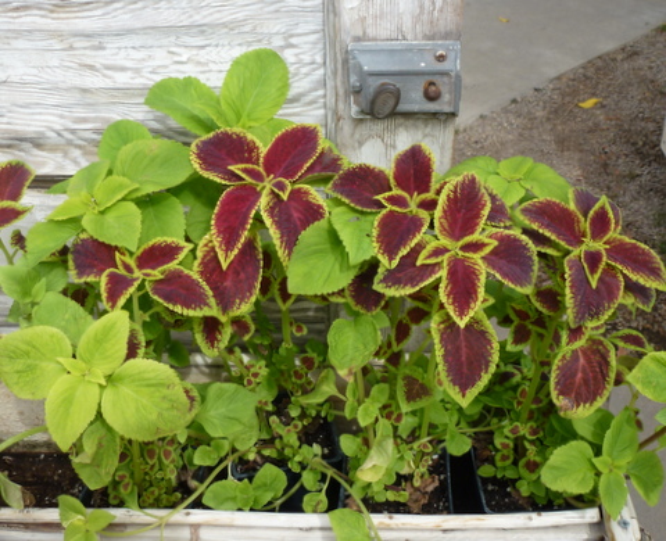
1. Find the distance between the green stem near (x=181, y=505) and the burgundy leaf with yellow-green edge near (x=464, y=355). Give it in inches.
Going straight from the green stem near (x=181, y=505) to the burgundy leaf with yellow-green edge near (x=464, y=355) covers 10.2 inches.
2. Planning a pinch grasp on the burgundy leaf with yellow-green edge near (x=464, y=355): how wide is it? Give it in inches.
The burgundy leaf with yellow-green edge near (x=464, y=355) is roughly 1.7 inches across.
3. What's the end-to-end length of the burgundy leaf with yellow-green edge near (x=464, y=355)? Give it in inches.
In real life, the burgundy leaf with yellow-green edge near (x=464, y=355) is about 2.7 inches long.
